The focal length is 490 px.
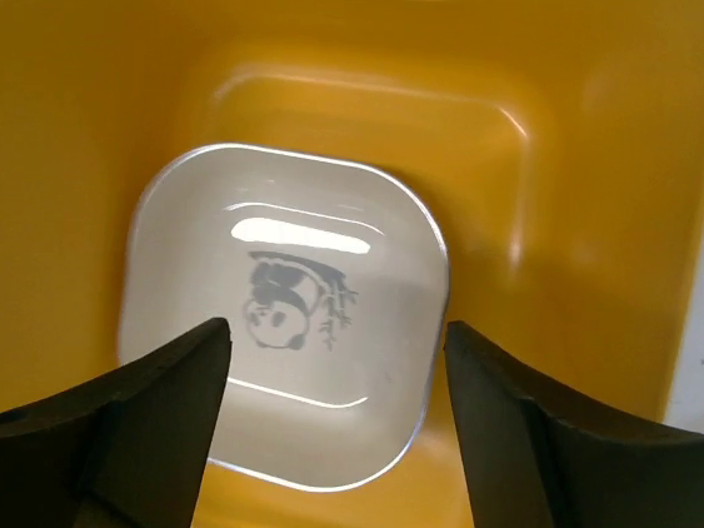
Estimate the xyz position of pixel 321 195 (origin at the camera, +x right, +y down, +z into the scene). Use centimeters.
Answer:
(-1.3, -3.1, 22.1)

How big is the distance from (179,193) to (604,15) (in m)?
0.171

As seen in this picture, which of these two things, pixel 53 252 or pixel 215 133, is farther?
pixel 215 133

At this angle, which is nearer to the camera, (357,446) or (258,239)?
(357,446)

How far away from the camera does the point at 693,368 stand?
220 mm

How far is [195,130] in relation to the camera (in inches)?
9.61

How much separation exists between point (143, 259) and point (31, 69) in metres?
0.084

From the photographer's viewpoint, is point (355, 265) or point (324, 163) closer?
point (324, 163)

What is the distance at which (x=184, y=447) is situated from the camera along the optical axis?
0.339 feet

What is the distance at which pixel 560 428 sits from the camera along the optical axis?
0.068 m

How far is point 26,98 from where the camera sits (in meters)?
0.165

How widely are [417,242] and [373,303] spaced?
0.123ft

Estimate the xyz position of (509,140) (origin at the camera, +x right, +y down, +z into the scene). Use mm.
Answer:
(71, -56, 222)

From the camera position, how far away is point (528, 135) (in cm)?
21.8

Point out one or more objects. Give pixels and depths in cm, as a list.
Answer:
- yellow bin (582,210): 17.9 cm
- cream plate (288,215): 23.5 cm

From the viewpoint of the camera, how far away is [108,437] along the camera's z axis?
0.072 metres

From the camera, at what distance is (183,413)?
0.335ft

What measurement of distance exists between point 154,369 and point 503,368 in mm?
71
